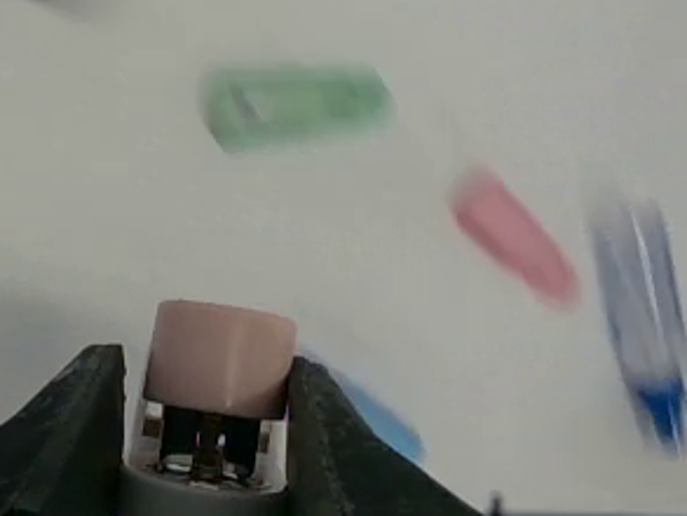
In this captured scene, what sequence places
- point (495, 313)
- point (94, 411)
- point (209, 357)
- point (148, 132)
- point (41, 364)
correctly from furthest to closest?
point (495, 313) → point (148, 132) → point (41, 364) → point (209, 357) → point (94, 411)

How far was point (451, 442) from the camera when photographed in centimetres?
45.1

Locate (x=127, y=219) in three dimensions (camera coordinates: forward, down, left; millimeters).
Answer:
(354, -15, 84)

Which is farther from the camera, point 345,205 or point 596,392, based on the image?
point 596,392

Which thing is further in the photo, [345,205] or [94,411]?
[345,205]

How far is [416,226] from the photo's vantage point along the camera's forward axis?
0.434 meters

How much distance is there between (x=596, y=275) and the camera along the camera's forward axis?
500 millimetres

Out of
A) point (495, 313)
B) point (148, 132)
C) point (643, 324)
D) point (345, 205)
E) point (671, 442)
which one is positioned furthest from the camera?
point (671, 442)

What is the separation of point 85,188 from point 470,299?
199mm

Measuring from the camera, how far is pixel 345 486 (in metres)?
0.091

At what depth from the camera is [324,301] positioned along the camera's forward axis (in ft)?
1.334

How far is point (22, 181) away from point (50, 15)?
6.3 cm

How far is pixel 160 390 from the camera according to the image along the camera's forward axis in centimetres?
13.7

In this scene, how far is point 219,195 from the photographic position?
1.232 feet

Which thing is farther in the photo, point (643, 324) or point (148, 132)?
point (643, 324)

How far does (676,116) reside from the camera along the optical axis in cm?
53.5

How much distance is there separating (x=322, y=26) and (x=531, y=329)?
187 millimetres

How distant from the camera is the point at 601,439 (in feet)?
1.674

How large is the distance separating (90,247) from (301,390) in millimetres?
239

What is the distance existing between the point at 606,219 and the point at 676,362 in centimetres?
10.5

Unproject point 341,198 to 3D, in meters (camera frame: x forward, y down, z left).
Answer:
(0.410, -0.026, 0.002)

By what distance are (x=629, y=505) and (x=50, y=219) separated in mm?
361

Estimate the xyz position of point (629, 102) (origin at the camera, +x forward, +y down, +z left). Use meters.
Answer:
(0.513, -0.083, -0.151)
